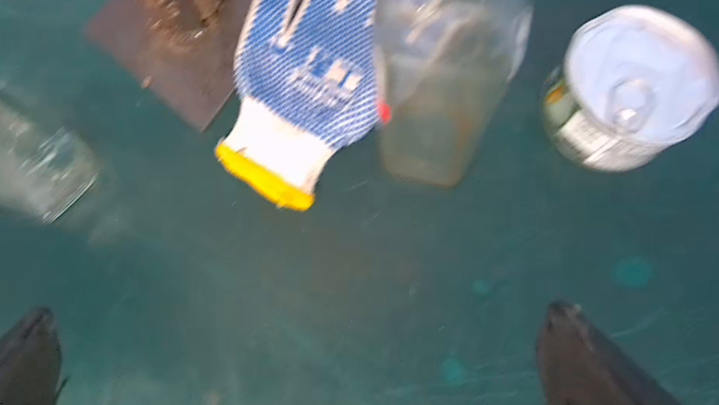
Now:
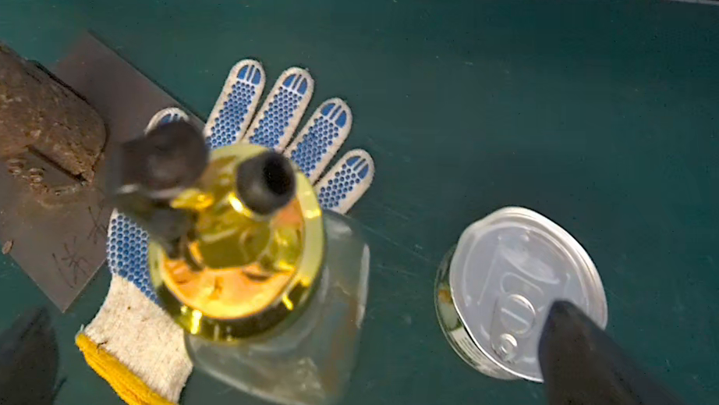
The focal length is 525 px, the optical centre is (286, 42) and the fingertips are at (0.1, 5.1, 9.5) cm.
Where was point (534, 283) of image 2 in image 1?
[651, 71]
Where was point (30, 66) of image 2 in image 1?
out of view
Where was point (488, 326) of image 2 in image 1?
[605, 105]
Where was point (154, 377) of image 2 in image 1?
[289, 173]
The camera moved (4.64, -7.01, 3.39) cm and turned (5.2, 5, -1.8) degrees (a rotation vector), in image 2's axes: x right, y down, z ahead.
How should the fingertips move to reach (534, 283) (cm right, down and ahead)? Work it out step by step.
Same point in image 1: (651, 71)
Lens distortion: small, but non-square pixels can throw off triangulation
Estimated depth: about 27.5 cm
Right of the camera: about 13.0 cm
Down from the camera: about 11.8 cm
From the fingertips = (right, down, depth) - fingertips = (13.0, 11.8, 27.5) - (0.1, 5.1, 9.5) = (12.9, 6.7, 18.0) cm
Would closing now pinch that exact spot? no
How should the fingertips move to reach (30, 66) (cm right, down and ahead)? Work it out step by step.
Same point in image 1: out of view, so can't triangulate
Estimated depth: about 30.4 cm
Right of the camera = (x - centre x) * depth / focal length = (30 - 286) * 30.4 / 525 = -14.8 cm
Down from the camera = (y - centre y) * depth / focal length = (66 - 42) * 30.4 / 525 = 1.4 cm
From the fingertips = (right, down, depth) - fingertips = (-14.8, 1.4, 30.4) - (0.1, 5.1, 9.5) = (-14.9, -3.7, 20.9) cm
Would closing now pinch that exact spot? no
